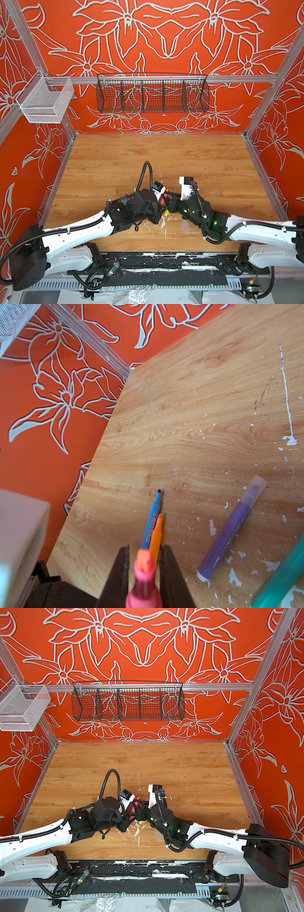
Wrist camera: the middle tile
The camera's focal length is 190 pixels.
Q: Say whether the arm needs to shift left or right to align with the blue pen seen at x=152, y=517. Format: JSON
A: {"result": "right"}
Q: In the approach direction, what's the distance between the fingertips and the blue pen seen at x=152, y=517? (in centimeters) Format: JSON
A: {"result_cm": 17.8}
